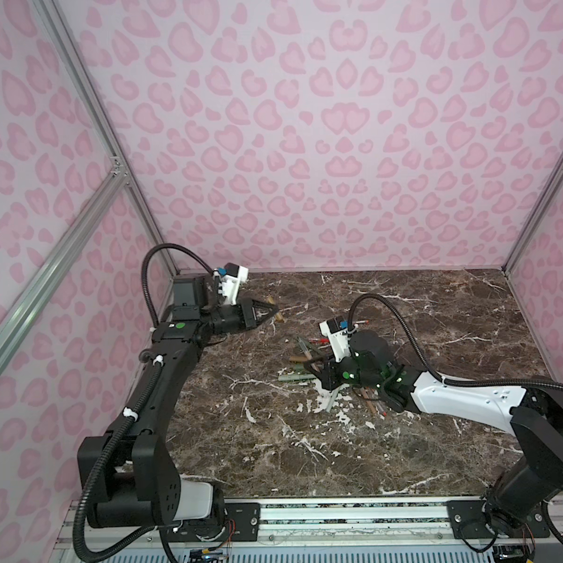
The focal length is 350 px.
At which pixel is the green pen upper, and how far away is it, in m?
(327, 355), 0.754 m
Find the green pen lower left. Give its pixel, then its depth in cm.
(291, 376), 96.3 cm
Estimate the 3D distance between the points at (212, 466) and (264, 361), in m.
0.29
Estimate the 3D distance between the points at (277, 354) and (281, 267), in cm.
37.0
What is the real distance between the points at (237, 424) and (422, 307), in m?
0.65
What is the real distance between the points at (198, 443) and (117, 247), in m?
0.57
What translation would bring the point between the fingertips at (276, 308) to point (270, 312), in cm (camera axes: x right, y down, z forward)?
-1.0, 0.8, -2.1
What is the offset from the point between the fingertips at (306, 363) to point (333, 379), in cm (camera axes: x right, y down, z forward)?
6.1, 1.9, -8.4
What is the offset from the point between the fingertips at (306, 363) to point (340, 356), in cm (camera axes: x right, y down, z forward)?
7.5, -2.8, -7.4
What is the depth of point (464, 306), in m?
1.12
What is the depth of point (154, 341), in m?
0.58
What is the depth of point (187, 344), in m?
0.57
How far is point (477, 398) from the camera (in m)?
0.52
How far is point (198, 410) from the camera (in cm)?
91.6
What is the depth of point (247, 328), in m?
0.70
